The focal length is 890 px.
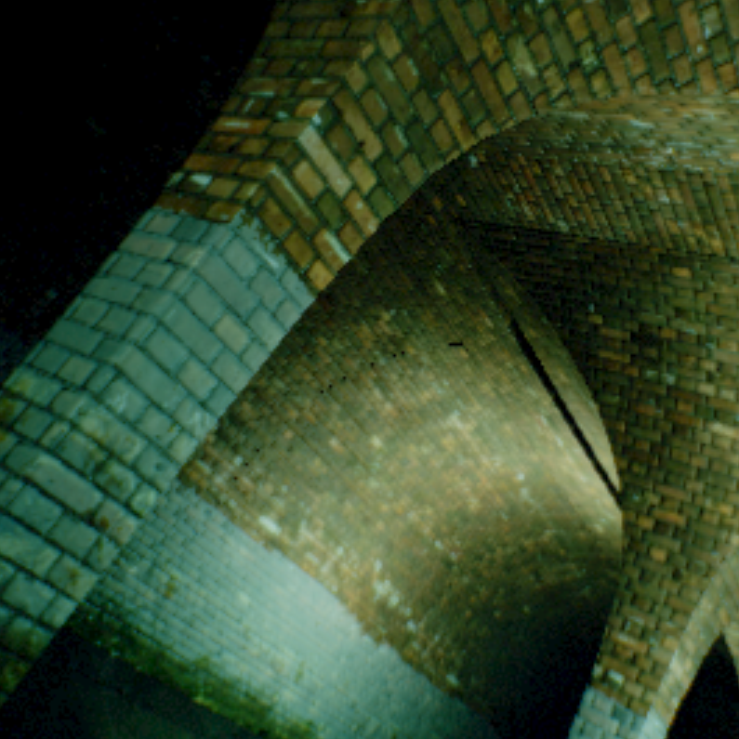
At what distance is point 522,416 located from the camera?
32.6ft

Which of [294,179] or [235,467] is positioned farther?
[235,467]

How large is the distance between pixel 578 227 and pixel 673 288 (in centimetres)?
82

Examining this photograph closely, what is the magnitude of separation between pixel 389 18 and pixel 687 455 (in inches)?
185

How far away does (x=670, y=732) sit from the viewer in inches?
623

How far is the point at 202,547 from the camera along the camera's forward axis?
32.2ft

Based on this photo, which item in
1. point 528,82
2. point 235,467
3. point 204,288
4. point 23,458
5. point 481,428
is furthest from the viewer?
point 481,428

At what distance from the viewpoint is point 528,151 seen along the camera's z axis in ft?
19.6

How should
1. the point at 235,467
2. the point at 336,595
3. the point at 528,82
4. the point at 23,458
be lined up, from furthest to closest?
the point at 336,595 > the point at 235,467 > the point at 528,82 > the point at 23,458

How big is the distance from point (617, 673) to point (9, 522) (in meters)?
5.06

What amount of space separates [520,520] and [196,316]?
1016cm

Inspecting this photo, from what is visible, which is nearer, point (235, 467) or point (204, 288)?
point (204, 288)

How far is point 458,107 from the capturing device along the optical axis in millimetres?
3356

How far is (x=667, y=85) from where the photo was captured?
369cm

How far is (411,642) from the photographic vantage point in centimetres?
1287

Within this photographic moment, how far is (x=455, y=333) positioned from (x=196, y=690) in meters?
4.68

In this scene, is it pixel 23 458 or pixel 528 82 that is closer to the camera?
pixel 23 458

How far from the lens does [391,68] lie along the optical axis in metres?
3.10

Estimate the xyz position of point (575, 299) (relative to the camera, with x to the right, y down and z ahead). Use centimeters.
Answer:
(166, -58, 696)

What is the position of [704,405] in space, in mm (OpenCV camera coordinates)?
(2501, 248, 6481)

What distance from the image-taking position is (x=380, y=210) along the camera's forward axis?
130 inches

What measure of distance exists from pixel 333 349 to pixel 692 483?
4246 mm

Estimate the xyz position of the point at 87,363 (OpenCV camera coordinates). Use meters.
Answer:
(-0.82, -0.04, 2.81)
